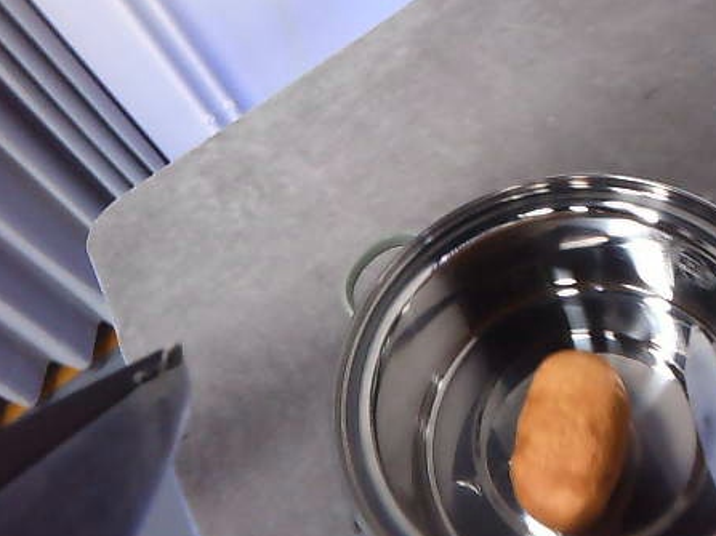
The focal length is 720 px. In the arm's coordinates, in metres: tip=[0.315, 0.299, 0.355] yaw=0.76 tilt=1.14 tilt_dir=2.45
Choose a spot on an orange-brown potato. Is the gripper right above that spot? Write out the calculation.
Orange-brown potato: at (571, 439)
Spot straight below the gripper: below the image
Error right in the image ~ 0.009 m
Error up in the image ~ 0.096 m
Image right, in the arm's axes = (cos(yaw), sin(yaw)) = (cos(0.76), sin(0.76)) = (0.725, 0.689)
Image up, in the arm's axes = (-sin(yaw), cos(yaw)) = (-0.689, 0.725)
Move = error right * image right + error up * image up = 0.009 * (0.725, 0.689) + 0.096 * (-0.689, 0.725) = (-0.060, 0.076) m
Goal = tip + move = (0.315, 0.299) + (-0.060, 0.076) = (0.255, 0.375) m
Distance to move = sqrt((-0.060)**2 + 0.076**2) = 0.097 m
Lined up (within 0.02 m)? 0.097 >= 0.02, so no
